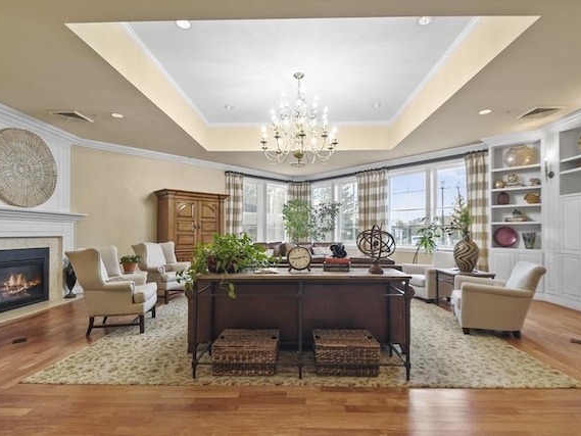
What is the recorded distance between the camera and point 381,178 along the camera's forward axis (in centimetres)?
736

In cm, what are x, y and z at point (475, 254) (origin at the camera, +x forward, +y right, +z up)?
(440, 274, -54)

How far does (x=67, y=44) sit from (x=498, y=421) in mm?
4473

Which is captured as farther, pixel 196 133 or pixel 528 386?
pixel 196 133

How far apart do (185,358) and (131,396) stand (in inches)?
25.2

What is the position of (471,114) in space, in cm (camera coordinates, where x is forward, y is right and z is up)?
(432, 263, 150)

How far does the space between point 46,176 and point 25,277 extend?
162cm

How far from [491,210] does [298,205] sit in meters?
4.42

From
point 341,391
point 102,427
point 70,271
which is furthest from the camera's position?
point 70,271

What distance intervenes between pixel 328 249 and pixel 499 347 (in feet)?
14.0

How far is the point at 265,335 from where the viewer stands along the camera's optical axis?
279 cm

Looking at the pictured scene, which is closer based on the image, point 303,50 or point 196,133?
point 303,50

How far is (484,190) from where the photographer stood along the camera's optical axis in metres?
5.71

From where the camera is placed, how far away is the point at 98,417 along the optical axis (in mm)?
2047

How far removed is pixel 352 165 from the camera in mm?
7694

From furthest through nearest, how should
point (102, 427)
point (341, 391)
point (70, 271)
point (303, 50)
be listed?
point (70, 271) > point (303, 50) > point (341, 391) > point (102, 427)

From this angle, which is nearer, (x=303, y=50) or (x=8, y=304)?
(x=303, y=50)

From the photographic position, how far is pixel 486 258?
5651 mm

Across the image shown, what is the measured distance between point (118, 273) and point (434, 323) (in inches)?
176

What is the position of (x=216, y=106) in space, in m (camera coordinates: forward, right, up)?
(5.28, -1.27, 1.93)

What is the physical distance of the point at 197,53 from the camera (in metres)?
3.64

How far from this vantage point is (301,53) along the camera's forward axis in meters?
3.62

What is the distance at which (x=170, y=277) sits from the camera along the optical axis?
16.7 ft
